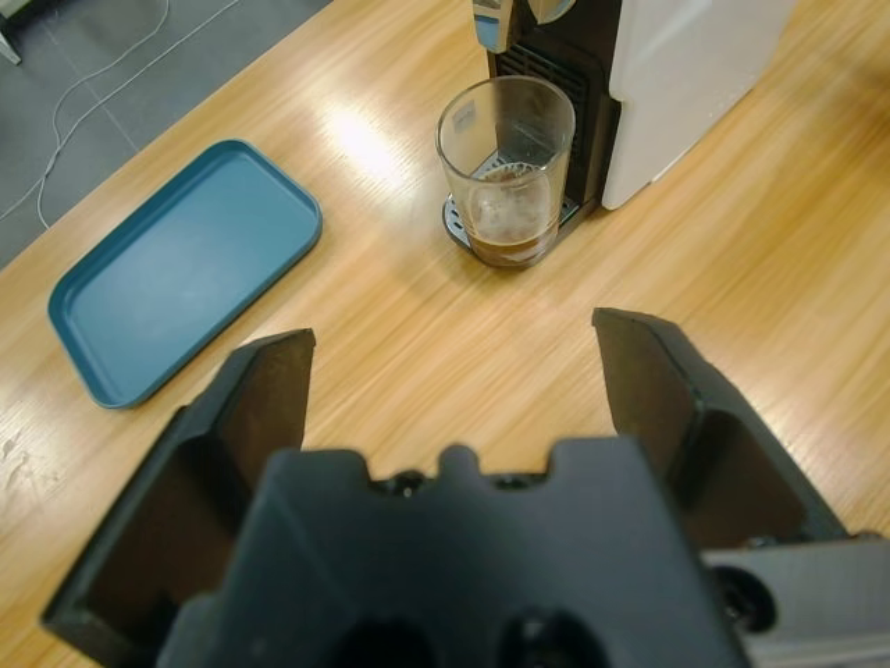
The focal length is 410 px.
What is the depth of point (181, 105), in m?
1.671
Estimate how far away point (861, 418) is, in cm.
23.6
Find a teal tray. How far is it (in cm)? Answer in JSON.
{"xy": [173, 285], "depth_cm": 36.0}
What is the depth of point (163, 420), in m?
0.320
